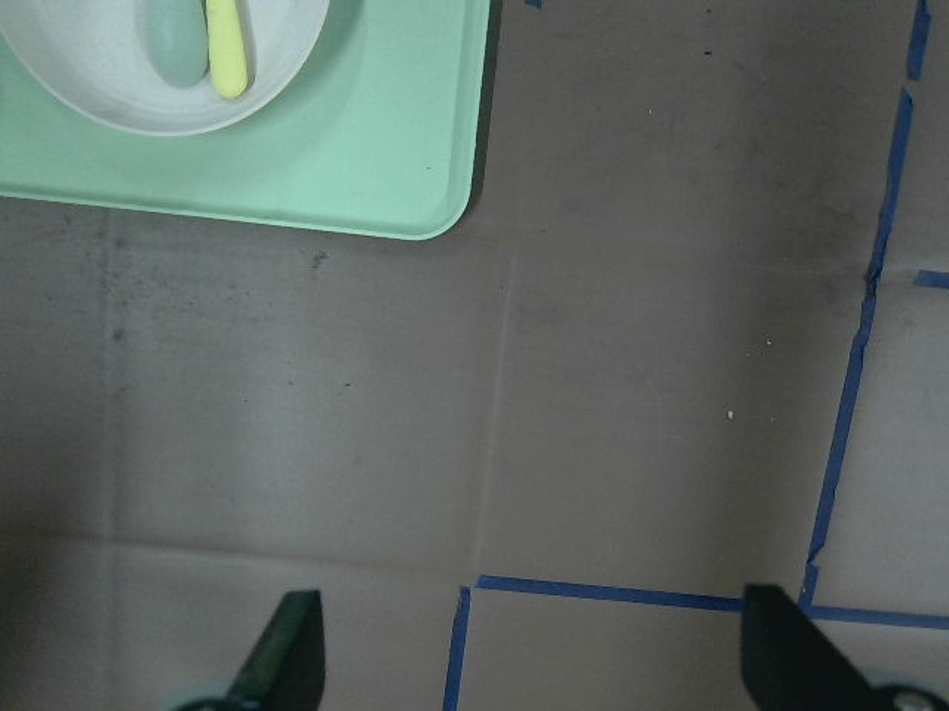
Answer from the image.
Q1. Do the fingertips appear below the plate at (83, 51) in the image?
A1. yes

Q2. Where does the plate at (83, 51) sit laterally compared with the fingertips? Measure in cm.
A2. 25.0 cm left

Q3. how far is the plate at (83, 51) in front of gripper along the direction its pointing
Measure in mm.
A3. 277 mm

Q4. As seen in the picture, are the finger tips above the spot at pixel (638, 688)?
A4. yes

